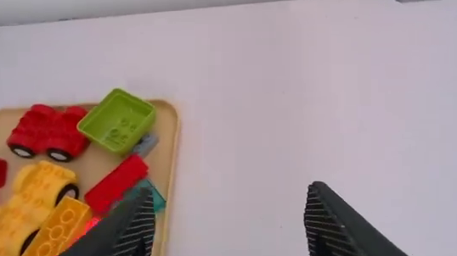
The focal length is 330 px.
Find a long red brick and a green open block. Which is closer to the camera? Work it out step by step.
Long red brick: at (117, 185), depth: about 32.2 cm
Green open block: at (118, 119), depth: about 37.3 cm
Comparison: 32.2 < 37.3
Closer: long red brick
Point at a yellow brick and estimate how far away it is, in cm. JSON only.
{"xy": [59, 232], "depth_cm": 30.7}
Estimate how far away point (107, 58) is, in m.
0.491
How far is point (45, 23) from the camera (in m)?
0.566
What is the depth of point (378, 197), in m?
0.318
